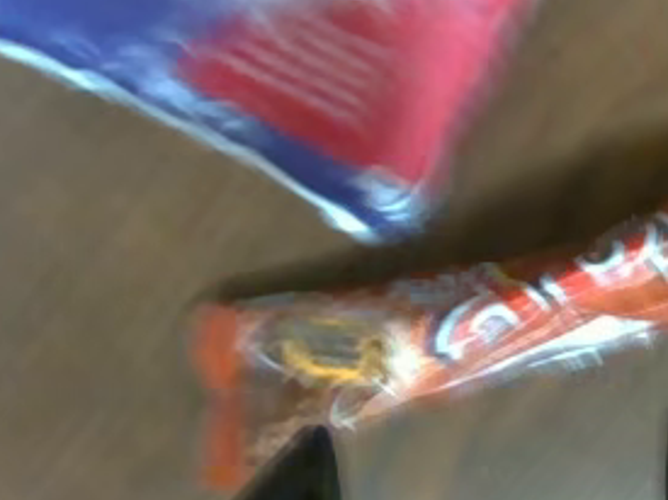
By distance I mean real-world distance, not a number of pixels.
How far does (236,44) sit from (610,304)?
0.394 feet

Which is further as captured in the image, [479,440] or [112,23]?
[479,440]

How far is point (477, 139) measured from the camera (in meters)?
0.244

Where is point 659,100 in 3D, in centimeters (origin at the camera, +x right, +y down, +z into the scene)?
(10.3, -4.7, 23.4)

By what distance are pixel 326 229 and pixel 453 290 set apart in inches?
1.99

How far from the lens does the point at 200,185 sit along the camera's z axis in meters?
0.261

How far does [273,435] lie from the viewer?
242 mm

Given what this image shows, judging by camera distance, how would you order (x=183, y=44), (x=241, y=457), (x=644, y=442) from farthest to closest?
1. (x=241, y=457)
2. (x=644, y=442)
3. (x=183, y=44)

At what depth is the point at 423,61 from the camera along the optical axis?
7.76 inches

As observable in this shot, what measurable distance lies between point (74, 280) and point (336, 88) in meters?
0.116

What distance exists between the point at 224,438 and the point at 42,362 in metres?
0.062

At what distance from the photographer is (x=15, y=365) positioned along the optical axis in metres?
0.268

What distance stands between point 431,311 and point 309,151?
0.183ft

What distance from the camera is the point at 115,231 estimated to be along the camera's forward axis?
0.265 m

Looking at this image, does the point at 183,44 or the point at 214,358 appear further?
the point at 214,358

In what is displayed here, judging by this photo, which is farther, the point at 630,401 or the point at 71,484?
the point at 71,484

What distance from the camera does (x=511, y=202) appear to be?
24.1 cm

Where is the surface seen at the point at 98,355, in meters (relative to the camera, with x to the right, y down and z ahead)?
(-0.071, 0.032, 0.263)

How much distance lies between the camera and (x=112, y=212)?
0.266 meters

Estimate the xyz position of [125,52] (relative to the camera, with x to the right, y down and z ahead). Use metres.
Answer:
(-0.052, -0.051, 0.211)

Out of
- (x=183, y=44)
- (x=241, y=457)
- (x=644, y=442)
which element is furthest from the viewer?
(x=241, y=457)

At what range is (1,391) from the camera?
0.268 m
